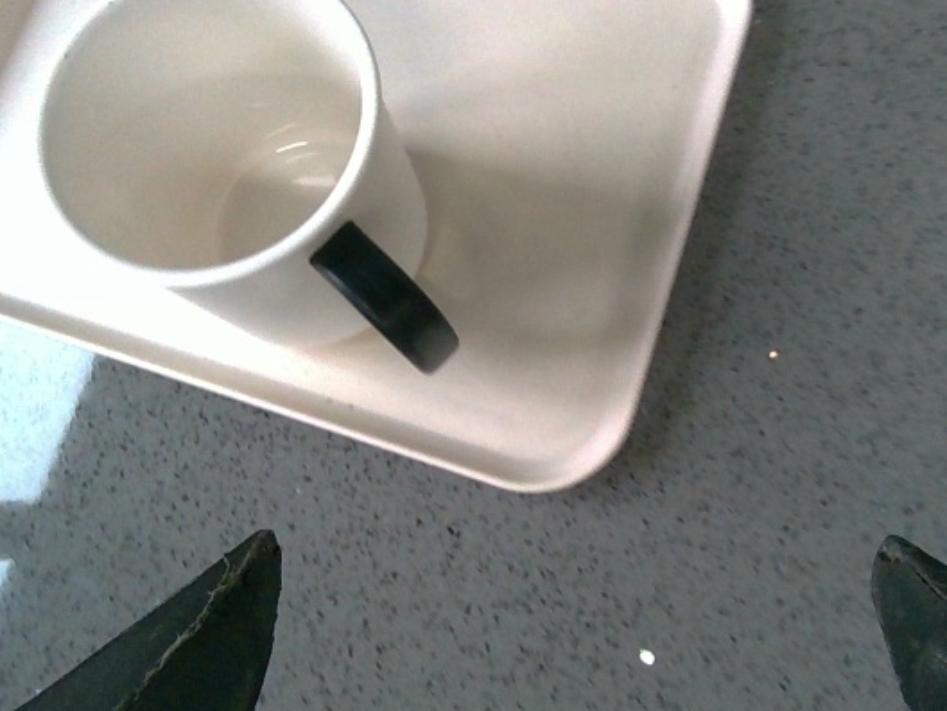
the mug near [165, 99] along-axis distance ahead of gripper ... 14.8cm
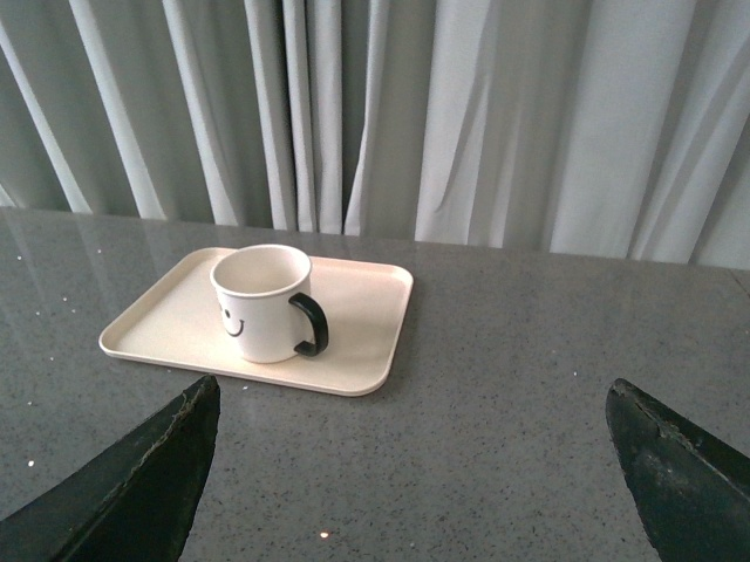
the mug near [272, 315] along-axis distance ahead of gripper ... 27.1cm
